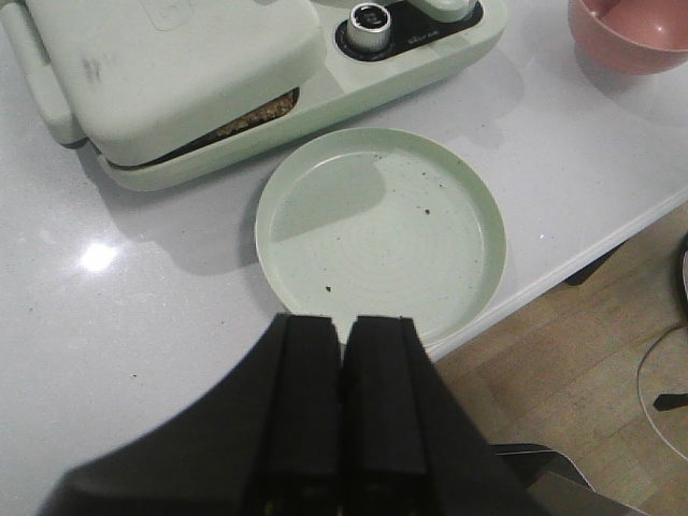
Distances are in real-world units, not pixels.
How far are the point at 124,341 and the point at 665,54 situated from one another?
18.51 inches

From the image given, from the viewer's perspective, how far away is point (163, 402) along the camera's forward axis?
340 mm

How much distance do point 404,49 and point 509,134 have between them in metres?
0.123

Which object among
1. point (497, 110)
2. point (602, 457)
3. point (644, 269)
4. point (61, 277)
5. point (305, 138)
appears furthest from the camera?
point (644, 269)

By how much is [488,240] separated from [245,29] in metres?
0.227

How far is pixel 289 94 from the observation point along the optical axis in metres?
0.365

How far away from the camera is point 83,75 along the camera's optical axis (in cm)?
32.6

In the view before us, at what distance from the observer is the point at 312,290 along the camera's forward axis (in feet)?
1.234

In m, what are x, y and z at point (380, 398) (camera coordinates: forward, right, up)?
(0.085, 0.006, -0.026)

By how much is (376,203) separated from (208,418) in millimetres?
345

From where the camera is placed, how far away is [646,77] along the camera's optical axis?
51.0 centimetres

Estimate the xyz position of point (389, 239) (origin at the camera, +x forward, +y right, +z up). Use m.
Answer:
(0.401, 0.034, -0.002)

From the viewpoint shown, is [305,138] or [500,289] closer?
[500,289]

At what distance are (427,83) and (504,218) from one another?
0.420ft

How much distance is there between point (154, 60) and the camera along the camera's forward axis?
327 millimetres

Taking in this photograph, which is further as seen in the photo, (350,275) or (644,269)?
(644,269)

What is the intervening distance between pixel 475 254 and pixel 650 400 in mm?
959

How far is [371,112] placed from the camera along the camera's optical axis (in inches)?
18.08

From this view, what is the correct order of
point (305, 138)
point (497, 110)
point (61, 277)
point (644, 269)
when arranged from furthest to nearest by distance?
point (644, 269), point (497, 110), point (305, 138), point (61, 277)

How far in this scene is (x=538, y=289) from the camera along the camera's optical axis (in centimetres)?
40.2

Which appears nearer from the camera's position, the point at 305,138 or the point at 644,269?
the point at 305,138

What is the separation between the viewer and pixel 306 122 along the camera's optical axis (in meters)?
0.395

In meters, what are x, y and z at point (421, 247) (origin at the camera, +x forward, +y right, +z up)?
(0.400, 0.058, -0.009)
